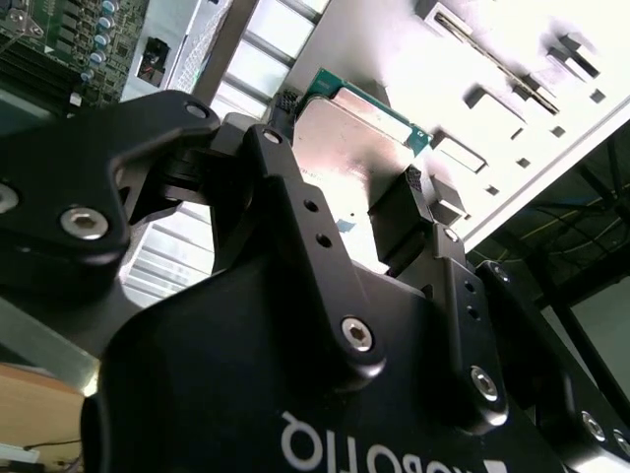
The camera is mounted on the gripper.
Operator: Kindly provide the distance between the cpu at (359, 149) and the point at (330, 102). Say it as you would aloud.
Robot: Two centimetres.
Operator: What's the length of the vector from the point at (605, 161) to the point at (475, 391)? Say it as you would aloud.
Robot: One hundred fifty-five centimetres.
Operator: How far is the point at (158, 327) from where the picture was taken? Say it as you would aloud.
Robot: Six centimetres.
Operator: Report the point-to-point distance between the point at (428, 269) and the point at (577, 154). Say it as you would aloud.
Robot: Thirty-six centimetres.
